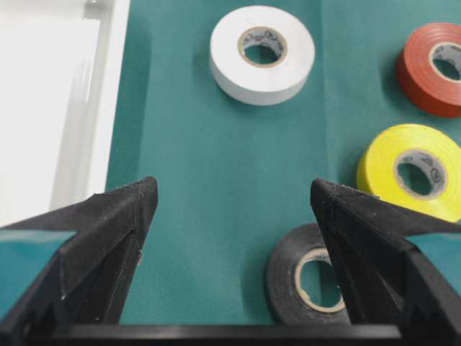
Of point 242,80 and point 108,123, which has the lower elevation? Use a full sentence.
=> The one that's lower is point 242,80.
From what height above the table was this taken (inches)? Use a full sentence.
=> The lens's height over the table is 11.2 inches.
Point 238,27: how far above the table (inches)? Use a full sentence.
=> Measured up from the table, point 238,27 is at 0.7 inches.
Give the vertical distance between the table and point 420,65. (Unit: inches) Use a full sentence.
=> Measured up from the table, point 420,65 is at 0.7 inches.
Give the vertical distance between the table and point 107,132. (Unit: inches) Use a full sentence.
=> Point 107,132 is 1.6 inches above the table.
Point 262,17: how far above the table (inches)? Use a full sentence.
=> Measured up from the table, point 262,17 is at 0.7 inches.
